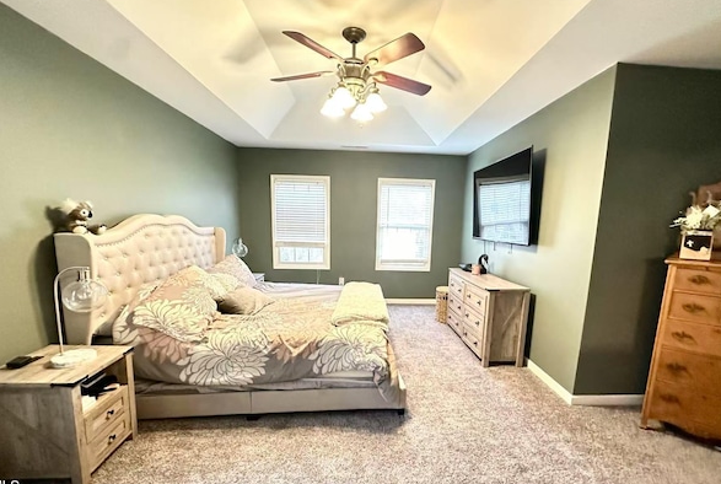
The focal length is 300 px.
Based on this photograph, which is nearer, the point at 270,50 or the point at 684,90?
the point at 684,90

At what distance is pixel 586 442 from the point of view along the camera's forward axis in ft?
6.29

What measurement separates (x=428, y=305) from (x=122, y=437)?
410cm

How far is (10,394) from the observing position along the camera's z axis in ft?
5.02

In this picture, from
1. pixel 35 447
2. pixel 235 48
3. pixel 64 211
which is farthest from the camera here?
pixel 235 48

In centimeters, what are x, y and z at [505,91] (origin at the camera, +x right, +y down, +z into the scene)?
(124, -128, 249)

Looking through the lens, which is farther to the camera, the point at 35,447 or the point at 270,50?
the point at 270,50

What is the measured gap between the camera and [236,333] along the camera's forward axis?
7.10 ft

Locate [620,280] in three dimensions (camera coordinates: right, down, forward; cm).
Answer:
(201, 30, 220)

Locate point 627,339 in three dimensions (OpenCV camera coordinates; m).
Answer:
(2.12, 0.77, 2.26)

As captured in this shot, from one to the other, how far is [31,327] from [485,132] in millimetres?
4324

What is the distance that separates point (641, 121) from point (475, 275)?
79.3 inches

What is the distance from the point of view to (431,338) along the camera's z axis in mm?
3622

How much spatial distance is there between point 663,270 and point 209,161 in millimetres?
4750

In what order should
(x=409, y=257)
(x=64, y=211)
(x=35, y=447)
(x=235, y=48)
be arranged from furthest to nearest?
(x=409, y=257)
(x=235, y=48)
(x=64, y=211)
(x=35, y=447)

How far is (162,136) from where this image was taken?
2.96 m

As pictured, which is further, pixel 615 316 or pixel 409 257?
pixel 409 257

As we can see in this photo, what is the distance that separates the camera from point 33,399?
153cm

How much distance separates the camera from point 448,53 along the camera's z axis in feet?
8.47

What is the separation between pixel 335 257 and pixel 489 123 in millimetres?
3004

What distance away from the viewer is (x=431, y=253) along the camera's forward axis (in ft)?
16.6

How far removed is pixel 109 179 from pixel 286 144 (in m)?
2.56

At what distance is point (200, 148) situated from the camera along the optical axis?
367 cm
